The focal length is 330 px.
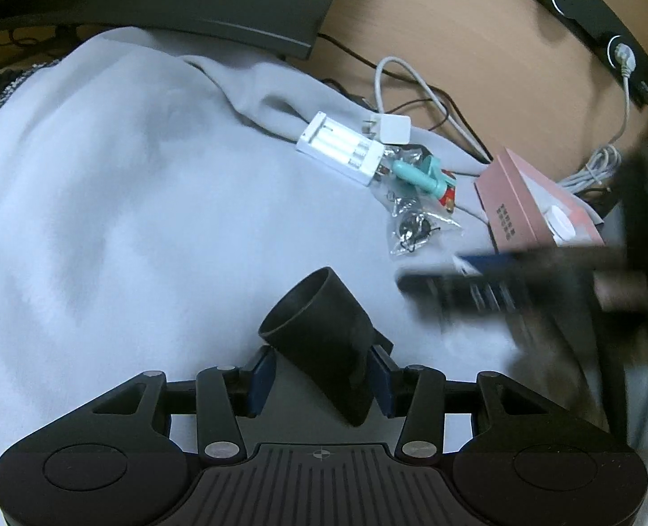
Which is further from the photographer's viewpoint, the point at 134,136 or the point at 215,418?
the point at 134,136

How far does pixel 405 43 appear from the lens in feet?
1.200

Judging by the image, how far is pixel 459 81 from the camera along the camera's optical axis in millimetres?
395

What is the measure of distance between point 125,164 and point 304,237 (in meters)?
0.132

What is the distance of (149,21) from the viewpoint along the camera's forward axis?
0.748 ft

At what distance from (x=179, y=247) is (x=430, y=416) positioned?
166mm

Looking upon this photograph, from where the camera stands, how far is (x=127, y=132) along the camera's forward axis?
18.5 centimetres

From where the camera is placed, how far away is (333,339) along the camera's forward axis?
0.123 m

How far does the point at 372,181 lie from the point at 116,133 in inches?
8.75

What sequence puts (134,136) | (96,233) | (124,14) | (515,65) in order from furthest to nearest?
(515,65)
(124,14)
(134,136)
(96,233)

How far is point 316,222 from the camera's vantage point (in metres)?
0.241

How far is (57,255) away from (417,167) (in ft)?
1.031

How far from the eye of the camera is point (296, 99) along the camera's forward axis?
0.287 metres

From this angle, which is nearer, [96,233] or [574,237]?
[96,233]

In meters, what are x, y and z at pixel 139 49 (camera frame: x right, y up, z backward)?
(-0.158, 0.186, -0.212)

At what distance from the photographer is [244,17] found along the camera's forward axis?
23.6cm

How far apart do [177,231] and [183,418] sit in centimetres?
11.3

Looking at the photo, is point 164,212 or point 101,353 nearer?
point 101,353

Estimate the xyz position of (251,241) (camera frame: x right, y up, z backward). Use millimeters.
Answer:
(-46, 14, -209)

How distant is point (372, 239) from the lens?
0.834ft

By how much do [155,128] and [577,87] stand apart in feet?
1.859

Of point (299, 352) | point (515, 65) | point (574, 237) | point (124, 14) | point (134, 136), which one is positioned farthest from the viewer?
point (574, 237)

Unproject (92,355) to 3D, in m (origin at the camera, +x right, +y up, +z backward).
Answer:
(-0.112, -0.044, -0.129)
